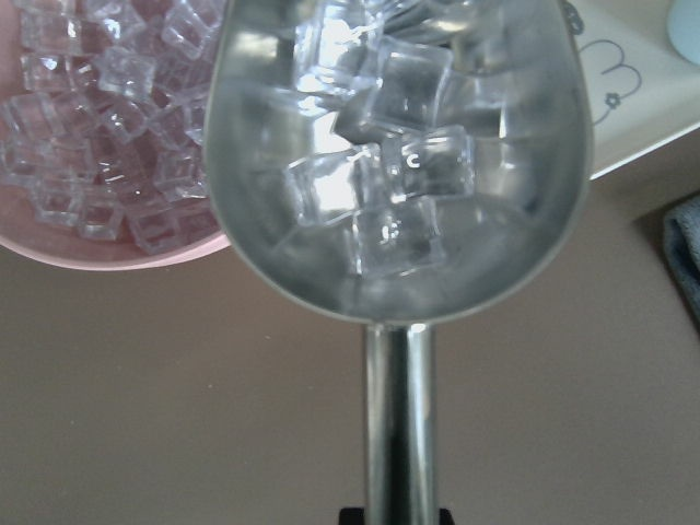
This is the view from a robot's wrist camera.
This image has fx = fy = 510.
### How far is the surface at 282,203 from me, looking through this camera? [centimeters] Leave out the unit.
13.2

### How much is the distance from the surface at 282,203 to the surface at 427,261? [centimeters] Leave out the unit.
4.0

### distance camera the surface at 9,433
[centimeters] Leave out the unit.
29.1

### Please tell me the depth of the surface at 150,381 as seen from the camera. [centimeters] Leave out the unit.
29.3

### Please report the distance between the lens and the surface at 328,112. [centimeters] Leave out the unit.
13.5

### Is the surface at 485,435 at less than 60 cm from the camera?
yes

